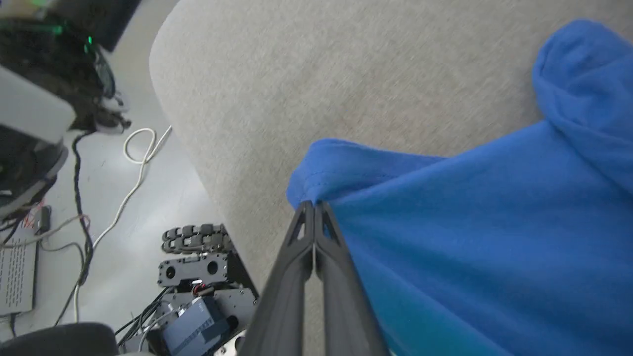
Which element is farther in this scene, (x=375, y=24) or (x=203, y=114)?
(x=203, y=114)

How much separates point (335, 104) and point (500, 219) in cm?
12.8

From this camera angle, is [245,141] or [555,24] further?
[245,141]

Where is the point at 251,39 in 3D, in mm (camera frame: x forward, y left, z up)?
(237, 62, 134)

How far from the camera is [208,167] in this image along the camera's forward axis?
0.785ft

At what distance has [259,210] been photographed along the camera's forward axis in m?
0.199

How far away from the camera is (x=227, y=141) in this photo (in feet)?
0.755

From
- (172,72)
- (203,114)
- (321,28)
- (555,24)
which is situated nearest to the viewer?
(555,24)

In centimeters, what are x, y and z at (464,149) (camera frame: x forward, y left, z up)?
(14.1, -8.7, 1.6)

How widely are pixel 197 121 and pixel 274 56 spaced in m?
0.108

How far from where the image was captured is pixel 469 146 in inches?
5.51

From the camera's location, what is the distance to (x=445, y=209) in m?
0.149

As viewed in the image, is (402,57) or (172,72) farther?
(172,72)

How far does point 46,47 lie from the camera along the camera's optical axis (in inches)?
3.77

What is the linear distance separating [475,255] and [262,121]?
183mm

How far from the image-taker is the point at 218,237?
38.5 centimetres

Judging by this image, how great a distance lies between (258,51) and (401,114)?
151mm

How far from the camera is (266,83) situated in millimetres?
216

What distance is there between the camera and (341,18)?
19.6cm

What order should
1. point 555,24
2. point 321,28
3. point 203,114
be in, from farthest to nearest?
1. point 203,114
2. point 321,28
3. point 555,24

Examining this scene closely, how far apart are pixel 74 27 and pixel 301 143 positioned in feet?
0.445

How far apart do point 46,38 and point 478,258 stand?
23.7 cm

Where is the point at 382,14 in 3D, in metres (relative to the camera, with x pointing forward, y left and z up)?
(0.183, -0.051, 0.123)
